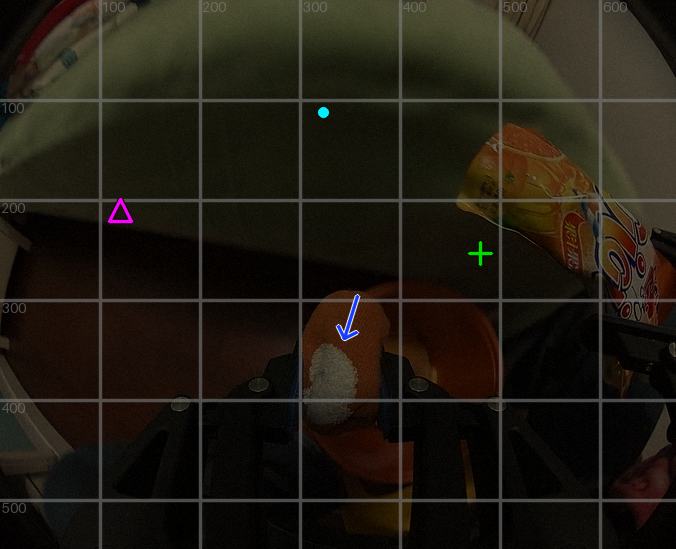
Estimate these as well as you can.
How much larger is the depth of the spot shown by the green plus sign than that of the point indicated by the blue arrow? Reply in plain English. That's about 5 in.
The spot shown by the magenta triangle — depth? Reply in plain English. 10 in, roughly.
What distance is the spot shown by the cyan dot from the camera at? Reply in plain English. 5 in or so.
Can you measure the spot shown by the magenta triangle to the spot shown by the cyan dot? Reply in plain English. It's about 13 in.
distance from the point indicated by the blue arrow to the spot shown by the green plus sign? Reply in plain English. ~7 in
